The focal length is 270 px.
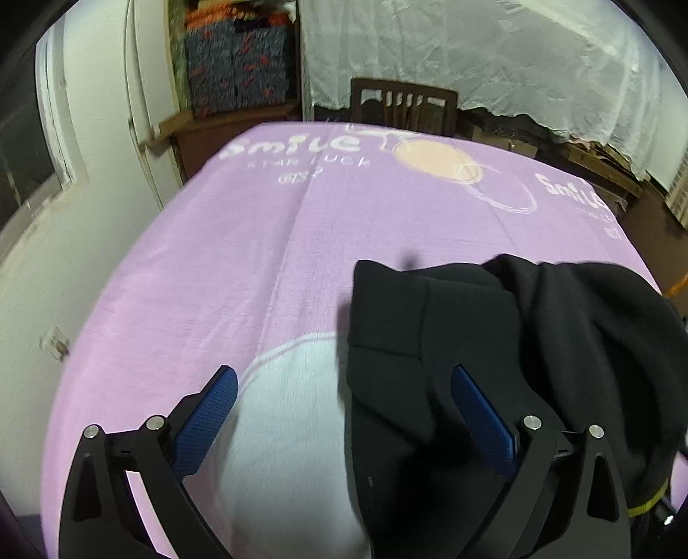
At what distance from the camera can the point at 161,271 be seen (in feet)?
0.695

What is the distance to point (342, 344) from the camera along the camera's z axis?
0.569ft

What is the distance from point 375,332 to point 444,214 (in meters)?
0.202

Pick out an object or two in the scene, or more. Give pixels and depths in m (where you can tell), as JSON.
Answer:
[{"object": "desk", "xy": [258, 258], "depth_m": 0.224}, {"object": "white lace curtain", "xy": [495, 52]}, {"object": "wooden chair", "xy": [404, 108], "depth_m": 0.657}, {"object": "black hoodie", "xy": [495, 366], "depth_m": 0.143}]

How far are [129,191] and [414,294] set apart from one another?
118.3cm

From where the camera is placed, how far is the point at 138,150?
2.399 ft

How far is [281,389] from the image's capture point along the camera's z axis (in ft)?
0.496

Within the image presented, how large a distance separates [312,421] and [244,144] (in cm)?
46.2

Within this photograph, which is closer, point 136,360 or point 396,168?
point 136,360

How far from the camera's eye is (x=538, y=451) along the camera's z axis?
0.163 ft

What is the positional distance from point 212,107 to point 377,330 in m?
1.362

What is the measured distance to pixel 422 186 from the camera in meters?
0.319

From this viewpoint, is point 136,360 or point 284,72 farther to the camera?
point 284,72

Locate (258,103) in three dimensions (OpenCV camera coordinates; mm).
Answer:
(-391, -856, 932)

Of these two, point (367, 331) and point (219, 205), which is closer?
point (367, 331)

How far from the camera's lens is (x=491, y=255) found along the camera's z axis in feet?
0.788

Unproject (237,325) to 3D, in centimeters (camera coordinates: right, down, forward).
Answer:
(-7.7, 2.4, 17.9)

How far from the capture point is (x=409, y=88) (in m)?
0.607
